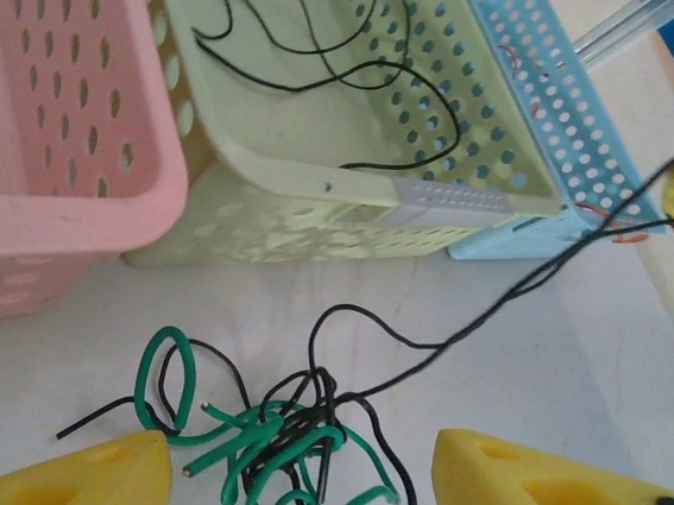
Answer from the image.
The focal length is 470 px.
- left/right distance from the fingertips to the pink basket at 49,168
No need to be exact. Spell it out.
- Eight centimetres to the left
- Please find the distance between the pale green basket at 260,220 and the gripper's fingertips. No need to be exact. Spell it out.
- Eight centimetres
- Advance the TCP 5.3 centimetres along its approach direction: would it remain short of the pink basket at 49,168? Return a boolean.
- True
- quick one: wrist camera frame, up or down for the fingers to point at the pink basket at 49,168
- Up
